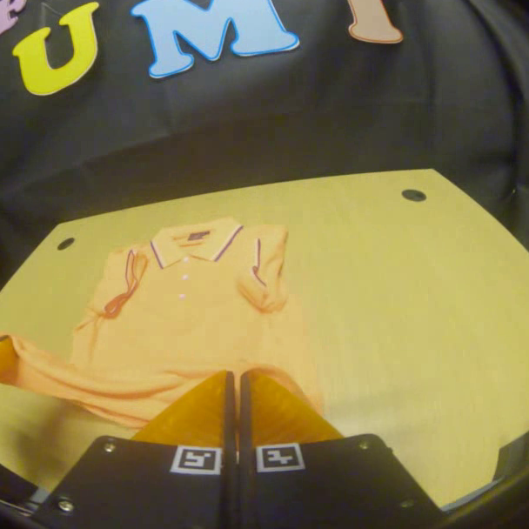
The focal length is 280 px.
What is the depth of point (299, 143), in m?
0.573
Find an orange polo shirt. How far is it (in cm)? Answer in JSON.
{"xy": [192, 309], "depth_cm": 34.7}
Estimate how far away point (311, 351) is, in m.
0.269
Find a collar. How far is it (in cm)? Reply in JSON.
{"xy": [216, 233], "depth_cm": 47.4}
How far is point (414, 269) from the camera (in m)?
0.325
